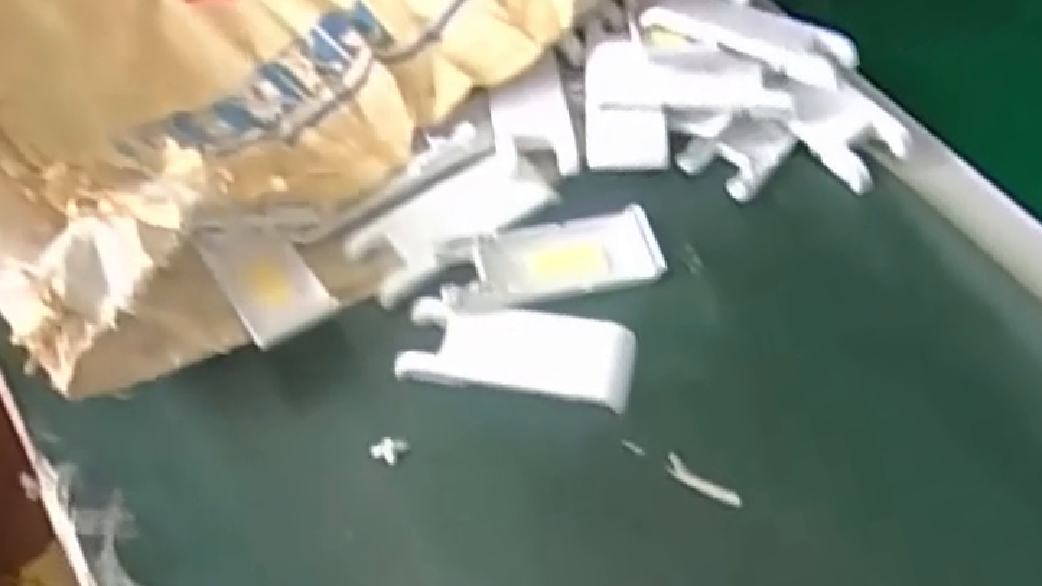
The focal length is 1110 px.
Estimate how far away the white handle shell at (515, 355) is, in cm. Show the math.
Edge pixels: (396, 355), (630, 393)
Real size ≈ 10.6 cm
Size in the image = sqrt((630 - 396)^2 + (393 - 355)^2) = 237 px
Depth = focal length * real size / size in the image = 1110 * 10.6 / 237 = 49.6 cm
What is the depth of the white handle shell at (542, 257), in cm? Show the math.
Edge pixels: (443, 296), (659, 248)
Real size ≈ 10.3 cm
Size in the image = sqrt((659 - 443)^2 + (296 - 248)^2) = 221 px
Depth = focal length * real size / size in the image = 1110 * 10.3 / 221 = 51.7 cm
